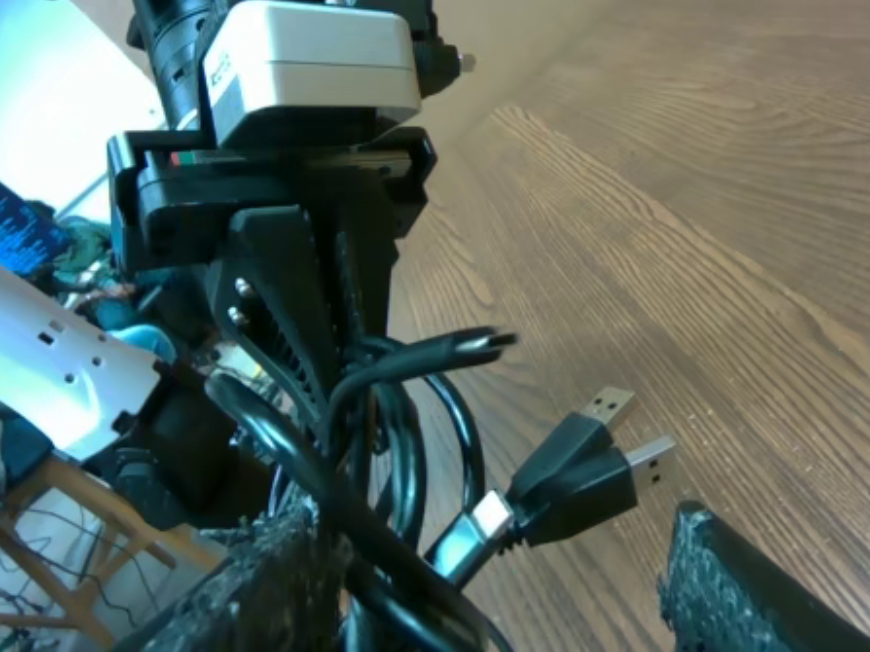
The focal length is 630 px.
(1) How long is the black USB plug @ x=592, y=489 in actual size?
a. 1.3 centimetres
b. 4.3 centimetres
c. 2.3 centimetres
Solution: b. 4.3 centimetres
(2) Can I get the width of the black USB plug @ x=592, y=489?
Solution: 1.5 centimetres.
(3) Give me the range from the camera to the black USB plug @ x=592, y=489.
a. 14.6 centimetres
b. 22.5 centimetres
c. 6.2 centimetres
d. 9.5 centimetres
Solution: a. 14.6 centimetres
